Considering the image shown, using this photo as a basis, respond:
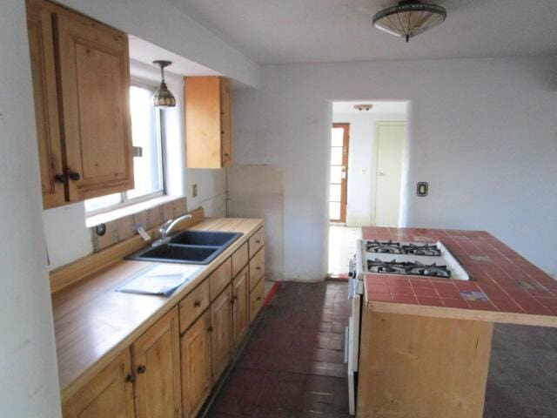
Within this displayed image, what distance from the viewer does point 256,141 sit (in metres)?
4.16

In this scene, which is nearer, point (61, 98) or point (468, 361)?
point (61, 98)

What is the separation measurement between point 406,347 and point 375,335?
0.16 metres

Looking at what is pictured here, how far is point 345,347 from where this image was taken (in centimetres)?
291

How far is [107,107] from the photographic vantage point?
170 centimetres

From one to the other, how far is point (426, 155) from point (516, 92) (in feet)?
3.09

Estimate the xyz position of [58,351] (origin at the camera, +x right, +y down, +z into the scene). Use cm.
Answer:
(-74, 48, 134)

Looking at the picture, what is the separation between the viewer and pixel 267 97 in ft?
13.3

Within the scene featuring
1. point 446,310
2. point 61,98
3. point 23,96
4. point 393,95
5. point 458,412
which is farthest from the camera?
point 393,95

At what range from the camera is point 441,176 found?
3854 mm

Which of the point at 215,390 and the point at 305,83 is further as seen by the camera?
the point at 305,83

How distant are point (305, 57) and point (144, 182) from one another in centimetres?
183

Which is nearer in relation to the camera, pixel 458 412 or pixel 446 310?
pixel 446 310

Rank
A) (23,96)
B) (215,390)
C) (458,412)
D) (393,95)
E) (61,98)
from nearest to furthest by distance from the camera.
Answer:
1. (23,96)
2. (61,98)
3. (458,412)
4. (215,390)
5. (393,95)

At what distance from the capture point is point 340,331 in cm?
326

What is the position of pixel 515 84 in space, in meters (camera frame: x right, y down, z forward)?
(2.15, -1.13, 3.61)

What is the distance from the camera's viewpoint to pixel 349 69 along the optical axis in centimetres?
384

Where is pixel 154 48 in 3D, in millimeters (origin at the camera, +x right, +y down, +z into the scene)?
(-664, -860, 2131)

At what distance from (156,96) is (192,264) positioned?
116 cm

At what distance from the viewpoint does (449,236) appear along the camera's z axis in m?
2.94

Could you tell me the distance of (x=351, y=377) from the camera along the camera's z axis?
7.59ft

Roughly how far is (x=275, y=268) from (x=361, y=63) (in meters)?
2.28

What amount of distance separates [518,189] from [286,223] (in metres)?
2.26
